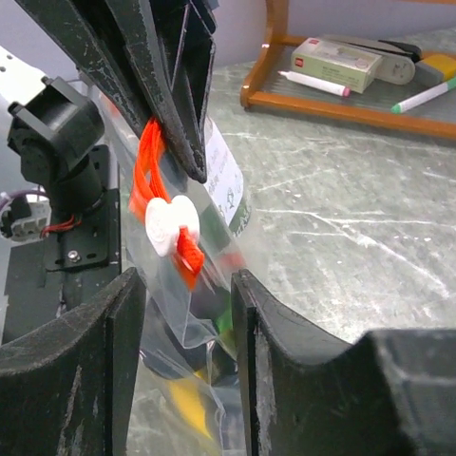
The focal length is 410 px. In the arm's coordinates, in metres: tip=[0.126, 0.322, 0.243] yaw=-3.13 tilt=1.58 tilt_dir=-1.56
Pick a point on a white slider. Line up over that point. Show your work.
White slider: pixel (169, 218)
Spot straight below the gripper: (222, 442)
Error right in the picture ≈ 0.001 m
Error up in the picture ≈ -0.009 m (measured in the arm's xy plane; from this camera angle, the point appears above the landing spot)
Picture right, in the arm's axes = (cos(yaw), sin(yaw)) = (cos(-3.13), sin(-3.13)) = (-1.000, -0.012)
Picture up, in the arm's axes = (-sin(yaw), cos(yaw)) = (0.012, -1.000)
Move = error right · picture right + error up · picture up = 0.001 · (-1.000, -0.012) + (-0.009) · (0.012, -1.000) = (-0.001, 0.009) m
Target = tip + move = (0.126, 0.322) + (-0.001, 0.009) = (0.125, 0.331) m
Length of the move = √((-0.001)² + 0.009²) = 0.009 m
Lined up to begin with (within 0.02 m)? 0.009 < 0.02, so yes
